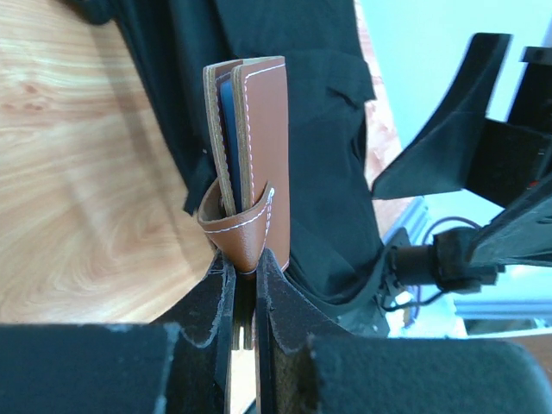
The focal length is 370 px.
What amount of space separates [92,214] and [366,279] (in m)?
0.251

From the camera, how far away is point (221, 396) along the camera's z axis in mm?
59

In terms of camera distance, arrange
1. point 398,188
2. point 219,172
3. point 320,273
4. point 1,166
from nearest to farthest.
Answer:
point 219,172, point 1,166, point 398,188, point 320,273

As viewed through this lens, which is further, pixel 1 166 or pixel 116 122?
pixel 116 122

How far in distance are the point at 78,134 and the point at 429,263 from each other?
495mm

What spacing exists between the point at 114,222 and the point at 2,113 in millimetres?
90

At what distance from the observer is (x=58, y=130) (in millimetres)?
221

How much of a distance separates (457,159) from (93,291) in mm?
249

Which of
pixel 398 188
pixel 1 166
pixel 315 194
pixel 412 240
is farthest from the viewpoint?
pixel 412 240

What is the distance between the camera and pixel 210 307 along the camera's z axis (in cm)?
8.4

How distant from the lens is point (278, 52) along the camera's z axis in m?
0.301

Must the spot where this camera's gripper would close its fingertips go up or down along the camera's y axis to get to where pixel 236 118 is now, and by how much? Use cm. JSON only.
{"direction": "up", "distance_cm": 4.4}

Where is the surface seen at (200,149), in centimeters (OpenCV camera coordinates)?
(-5.9, -4.5, 28.7)

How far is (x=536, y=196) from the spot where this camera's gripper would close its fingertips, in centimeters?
13.4

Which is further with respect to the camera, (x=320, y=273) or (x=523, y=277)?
(x=523, y=277)

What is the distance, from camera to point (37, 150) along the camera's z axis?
0.687ft

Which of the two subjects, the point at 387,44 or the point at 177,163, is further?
the point at 387,44

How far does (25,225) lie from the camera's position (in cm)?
19.7

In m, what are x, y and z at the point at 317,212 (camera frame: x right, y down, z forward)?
(0.040, 0.006, 0.373)

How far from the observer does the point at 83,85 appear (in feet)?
0.786

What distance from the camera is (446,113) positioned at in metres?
0.237

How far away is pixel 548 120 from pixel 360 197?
24.6cm

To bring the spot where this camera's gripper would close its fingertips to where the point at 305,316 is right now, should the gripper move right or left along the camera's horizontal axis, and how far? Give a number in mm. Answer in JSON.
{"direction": "right", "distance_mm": 19}

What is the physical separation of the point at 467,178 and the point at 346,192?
17.9cm

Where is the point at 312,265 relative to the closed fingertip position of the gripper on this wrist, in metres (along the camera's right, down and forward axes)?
(0.039, 0.025, 0.135)

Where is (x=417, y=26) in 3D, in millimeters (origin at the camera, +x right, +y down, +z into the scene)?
(273, -350, 741)

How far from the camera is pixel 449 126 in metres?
0.237
